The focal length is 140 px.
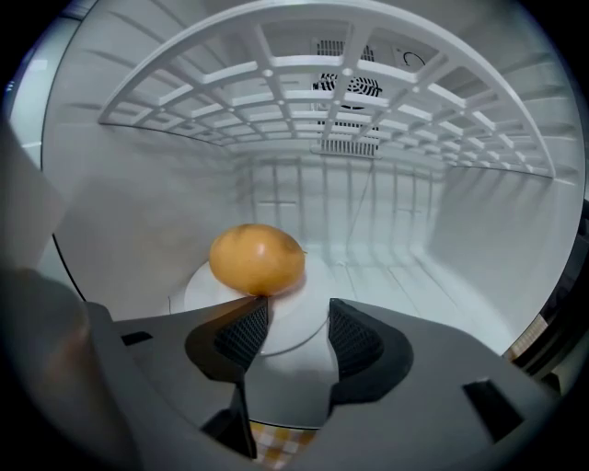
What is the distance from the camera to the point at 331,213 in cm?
20.5

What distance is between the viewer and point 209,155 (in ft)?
0.478

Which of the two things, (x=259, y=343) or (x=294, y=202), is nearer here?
(x=259, y=343)

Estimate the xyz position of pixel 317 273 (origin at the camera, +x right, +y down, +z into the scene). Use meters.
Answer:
(0.026, 0.049, 0.163)

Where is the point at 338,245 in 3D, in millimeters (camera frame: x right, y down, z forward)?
(70, 20, 220)

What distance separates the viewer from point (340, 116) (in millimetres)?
87

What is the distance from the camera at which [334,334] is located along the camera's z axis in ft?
0.311

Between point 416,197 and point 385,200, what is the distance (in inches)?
2.32

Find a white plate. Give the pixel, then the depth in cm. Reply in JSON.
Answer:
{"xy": [208, 289], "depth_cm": 12.1}

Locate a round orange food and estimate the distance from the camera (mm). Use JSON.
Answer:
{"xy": [257, 260], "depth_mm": 97}

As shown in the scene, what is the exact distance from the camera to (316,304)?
0.124 m

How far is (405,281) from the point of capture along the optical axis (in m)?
0.148

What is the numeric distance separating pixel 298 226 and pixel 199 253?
143 mm

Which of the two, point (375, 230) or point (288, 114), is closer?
point (288, 114)

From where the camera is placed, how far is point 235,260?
97 millimetres

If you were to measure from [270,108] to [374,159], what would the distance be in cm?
16.3

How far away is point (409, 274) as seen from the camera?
15.8 centimetres

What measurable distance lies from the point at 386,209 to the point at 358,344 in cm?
19.5

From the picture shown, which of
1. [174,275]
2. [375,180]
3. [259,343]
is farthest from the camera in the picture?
[375,180]
